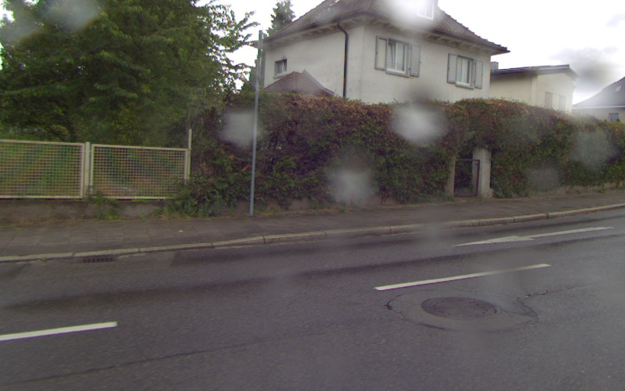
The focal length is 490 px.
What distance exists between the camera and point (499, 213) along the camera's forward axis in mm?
11474

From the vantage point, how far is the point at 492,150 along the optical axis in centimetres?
1466

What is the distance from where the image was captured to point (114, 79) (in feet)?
36.2

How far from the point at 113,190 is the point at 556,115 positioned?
13289 millimetres

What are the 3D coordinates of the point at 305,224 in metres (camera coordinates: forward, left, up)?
(9.12, 0.12, -0.50)

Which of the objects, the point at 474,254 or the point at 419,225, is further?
the point at 474,254

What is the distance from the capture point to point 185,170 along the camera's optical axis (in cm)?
1058

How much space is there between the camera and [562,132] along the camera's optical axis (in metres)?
15.9

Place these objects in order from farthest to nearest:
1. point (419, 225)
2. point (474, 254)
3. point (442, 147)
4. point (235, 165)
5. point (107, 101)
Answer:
point (474, 254) → point (442, 147) → point (107, 101) → point (235, 165) → point (419, 225)

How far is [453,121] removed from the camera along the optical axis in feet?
43.3

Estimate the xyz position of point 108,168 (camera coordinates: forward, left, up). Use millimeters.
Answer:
(11901, 4807, 628)

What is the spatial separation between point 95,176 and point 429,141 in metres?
8.02

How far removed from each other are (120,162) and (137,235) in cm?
465

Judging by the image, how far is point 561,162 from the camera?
16784 millimetres

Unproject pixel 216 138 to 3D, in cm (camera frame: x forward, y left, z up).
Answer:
(1053, 203, 118)

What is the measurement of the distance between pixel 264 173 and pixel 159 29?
3803 mm

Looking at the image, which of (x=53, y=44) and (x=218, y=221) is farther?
(x=53, y=44)

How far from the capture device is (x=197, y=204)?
10.4m

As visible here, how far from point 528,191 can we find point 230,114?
9.97 m

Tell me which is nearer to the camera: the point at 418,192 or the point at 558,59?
the point at 418,192

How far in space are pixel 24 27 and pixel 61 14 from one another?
808mm

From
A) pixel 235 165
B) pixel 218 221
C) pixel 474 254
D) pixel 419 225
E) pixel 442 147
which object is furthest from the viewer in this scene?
pixel 474 254

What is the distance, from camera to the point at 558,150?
16.1 metres
